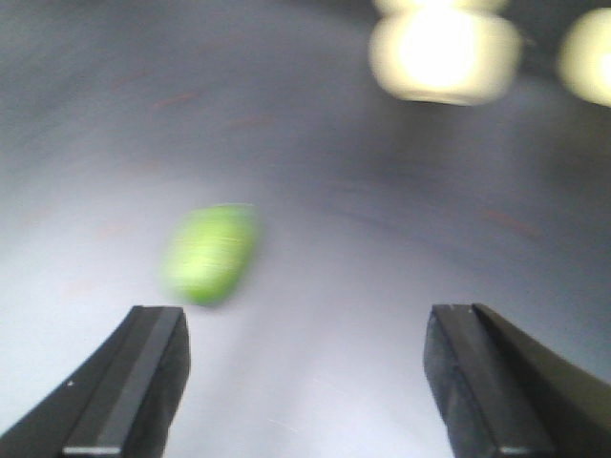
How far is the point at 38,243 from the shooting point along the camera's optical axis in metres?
0.374

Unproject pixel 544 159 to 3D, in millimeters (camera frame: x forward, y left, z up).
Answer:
(432, -218, 49)

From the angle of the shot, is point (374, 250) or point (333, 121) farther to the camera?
point (333, 121)

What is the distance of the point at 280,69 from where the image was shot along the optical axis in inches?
17.82

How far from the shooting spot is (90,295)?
363 mm

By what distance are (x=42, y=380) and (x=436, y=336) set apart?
33.4 centimetres

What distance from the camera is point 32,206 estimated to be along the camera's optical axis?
1.258 ft

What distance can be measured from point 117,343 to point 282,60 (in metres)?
0.402

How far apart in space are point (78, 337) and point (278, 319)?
0.148 metres

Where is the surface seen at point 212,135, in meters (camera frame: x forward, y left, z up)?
(0.421, 0.083, 0.071)

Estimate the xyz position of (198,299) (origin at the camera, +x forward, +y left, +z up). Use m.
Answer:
(0.337, 0.076, -0.061)

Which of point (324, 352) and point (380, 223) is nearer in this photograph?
point (324, 352)

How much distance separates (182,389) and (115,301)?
27.6 cm

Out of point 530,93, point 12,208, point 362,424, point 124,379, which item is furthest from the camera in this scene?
point 530,93

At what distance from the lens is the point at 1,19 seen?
0.450 m

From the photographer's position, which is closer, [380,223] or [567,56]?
[380,223]

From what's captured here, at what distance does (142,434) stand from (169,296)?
0.299 m

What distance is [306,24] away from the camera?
1.557 ft

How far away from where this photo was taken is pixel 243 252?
1.252 ft

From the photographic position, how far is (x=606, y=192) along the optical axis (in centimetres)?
42.4

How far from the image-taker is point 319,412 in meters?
0.343

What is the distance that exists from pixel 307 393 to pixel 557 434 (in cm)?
29.6

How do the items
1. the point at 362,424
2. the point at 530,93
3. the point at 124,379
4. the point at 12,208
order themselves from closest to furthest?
the point at 124,379 → the point at 362,424 → the point at 12,208 → the point at 530,93
